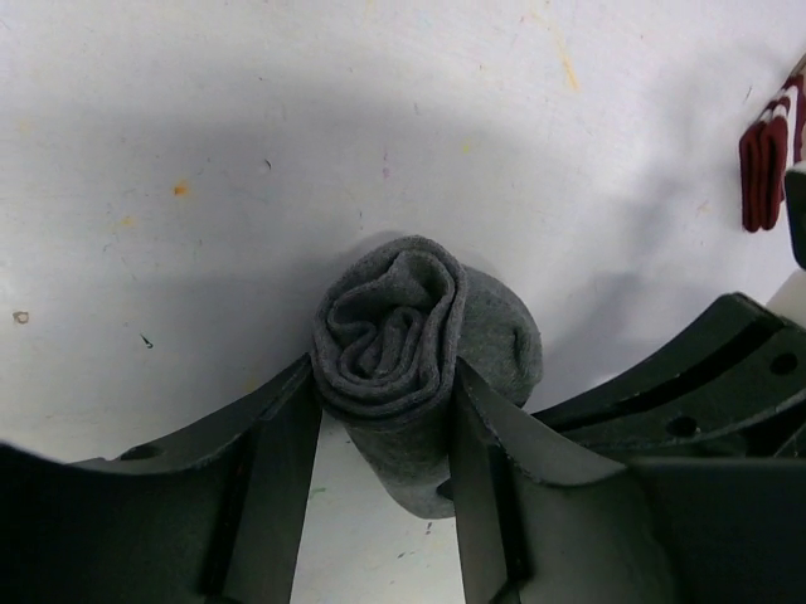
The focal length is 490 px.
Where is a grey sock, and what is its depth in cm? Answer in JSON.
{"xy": [407, 308], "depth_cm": 13.8}
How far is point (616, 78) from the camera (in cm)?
19.6
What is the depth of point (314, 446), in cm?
13.8
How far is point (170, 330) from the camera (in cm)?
12.5
